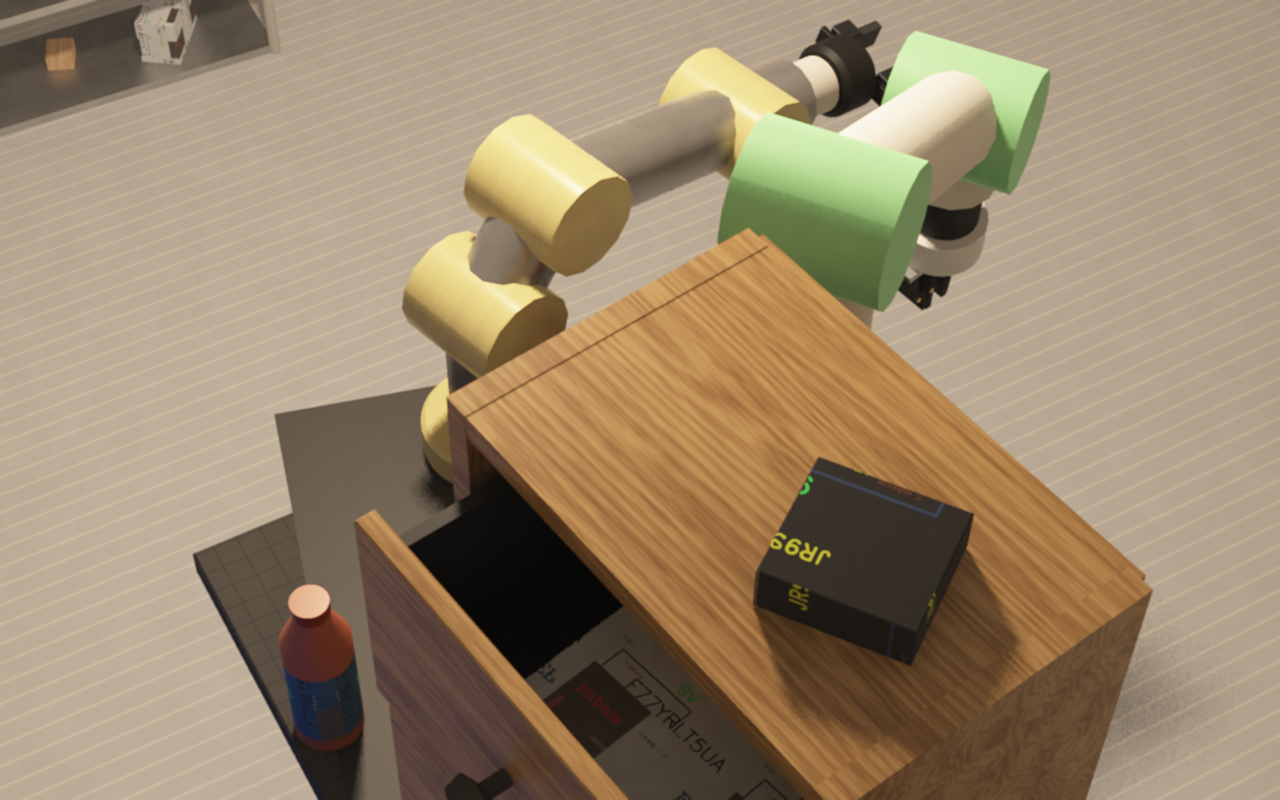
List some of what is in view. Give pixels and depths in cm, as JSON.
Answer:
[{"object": "box", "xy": [863, 560], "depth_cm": 101.1}]

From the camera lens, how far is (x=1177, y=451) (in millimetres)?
3062

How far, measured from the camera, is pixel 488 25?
142.34 inches

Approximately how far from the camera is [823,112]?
6.722 feet

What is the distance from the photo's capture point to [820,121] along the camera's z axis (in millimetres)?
3479

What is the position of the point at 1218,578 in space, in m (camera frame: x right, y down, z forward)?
(0.752, 0.232, 2.925)

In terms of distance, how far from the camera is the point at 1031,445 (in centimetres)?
306.5

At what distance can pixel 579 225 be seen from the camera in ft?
5.834

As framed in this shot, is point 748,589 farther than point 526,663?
No

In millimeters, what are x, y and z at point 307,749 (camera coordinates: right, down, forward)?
(-261, 274, 1767)

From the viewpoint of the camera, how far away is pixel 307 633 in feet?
5.461

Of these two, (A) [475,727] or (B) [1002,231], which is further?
(B) [1002,231]

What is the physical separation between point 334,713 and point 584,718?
0.631 metres

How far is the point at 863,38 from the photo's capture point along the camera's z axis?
210.5 cm

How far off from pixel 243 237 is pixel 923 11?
116.7cm

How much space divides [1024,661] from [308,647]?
0.785 m

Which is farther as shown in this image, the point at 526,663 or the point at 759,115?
the point at 759,115

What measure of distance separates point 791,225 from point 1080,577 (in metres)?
0.373
